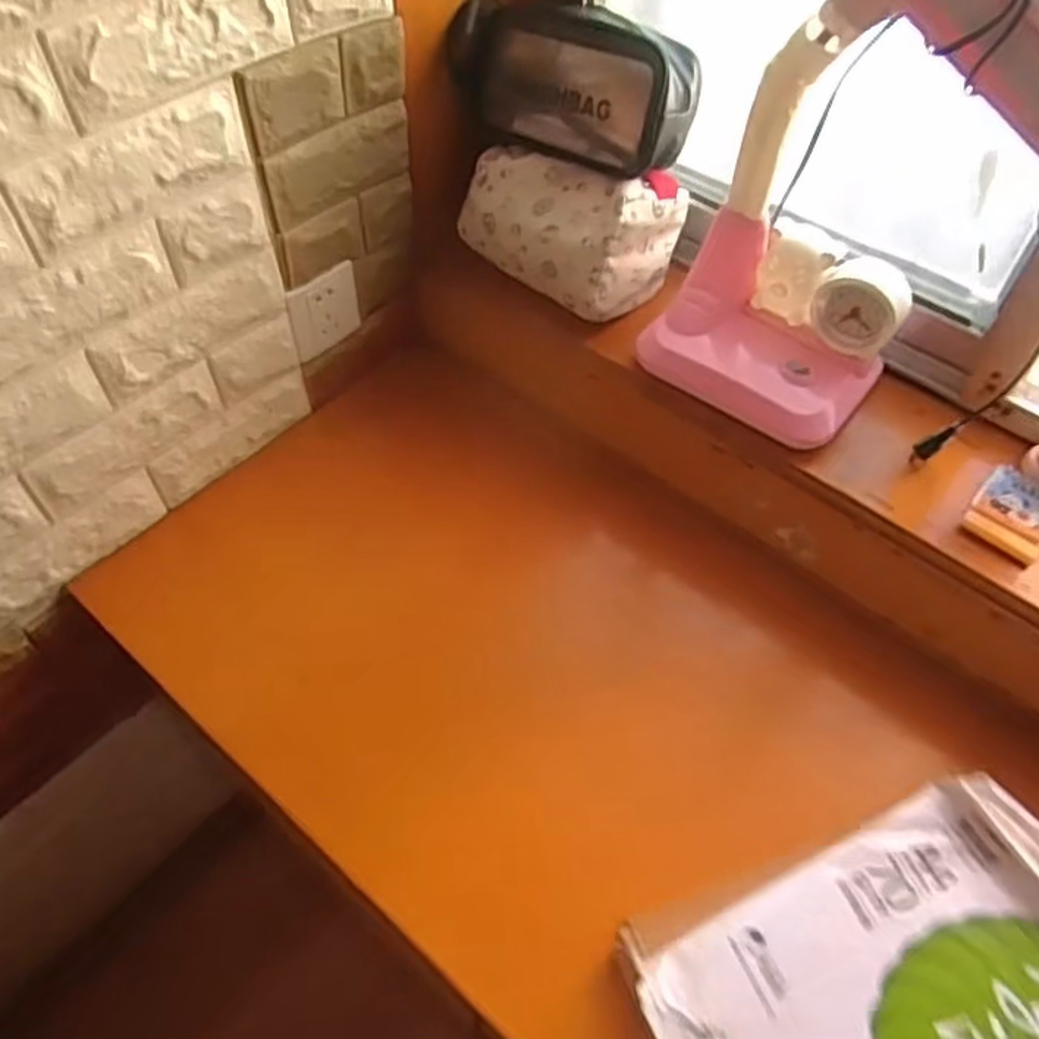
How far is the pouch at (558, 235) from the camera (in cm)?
86.6
